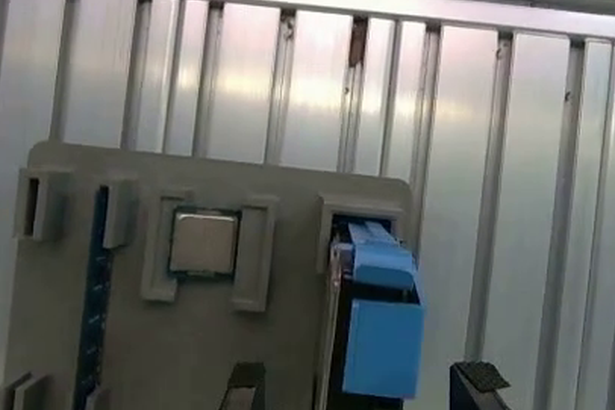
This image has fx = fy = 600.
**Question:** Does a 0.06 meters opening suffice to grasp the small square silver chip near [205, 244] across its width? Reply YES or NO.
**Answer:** YES.

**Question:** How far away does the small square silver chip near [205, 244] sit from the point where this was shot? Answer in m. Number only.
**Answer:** 0.309

